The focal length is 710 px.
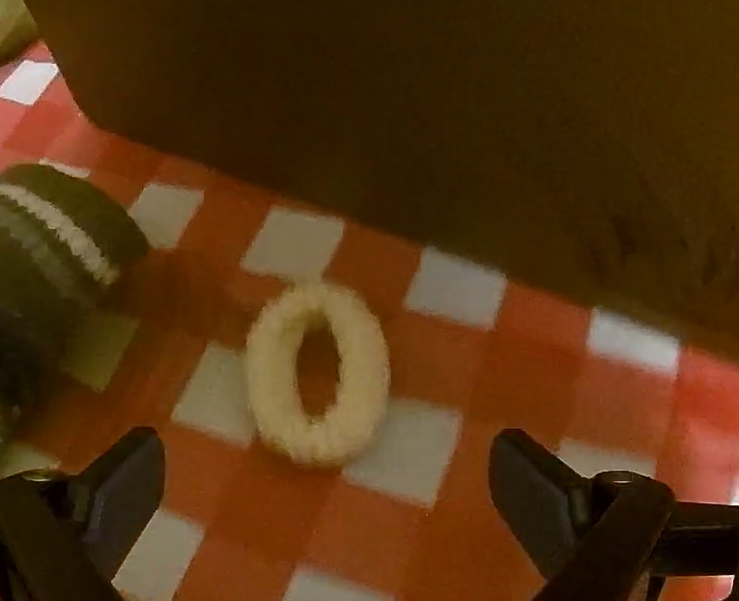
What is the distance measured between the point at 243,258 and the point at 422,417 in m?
0.077

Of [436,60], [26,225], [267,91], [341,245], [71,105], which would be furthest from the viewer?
[71,105]

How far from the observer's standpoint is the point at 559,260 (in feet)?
0.643

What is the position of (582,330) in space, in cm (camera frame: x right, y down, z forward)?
(5.9, 0.9, 19.4)

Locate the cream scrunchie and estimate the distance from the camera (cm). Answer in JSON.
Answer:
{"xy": [319, 388], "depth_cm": 19.2}

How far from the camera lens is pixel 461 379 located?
0.192m

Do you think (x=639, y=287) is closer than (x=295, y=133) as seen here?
Yes

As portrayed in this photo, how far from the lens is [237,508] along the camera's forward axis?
18.1 centimetres

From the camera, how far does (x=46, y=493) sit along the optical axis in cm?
9.0

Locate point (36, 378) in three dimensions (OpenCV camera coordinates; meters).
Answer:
(-0.093, 0.023, 0.188)

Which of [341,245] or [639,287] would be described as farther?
[341,245]

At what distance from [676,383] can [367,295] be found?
91mm

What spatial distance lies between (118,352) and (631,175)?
0.153m

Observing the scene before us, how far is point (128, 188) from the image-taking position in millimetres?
246

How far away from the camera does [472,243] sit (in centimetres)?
20.9

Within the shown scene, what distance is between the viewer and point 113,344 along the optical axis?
0.698 ft

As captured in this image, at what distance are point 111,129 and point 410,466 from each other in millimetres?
178

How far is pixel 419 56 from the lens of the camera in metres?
0.158
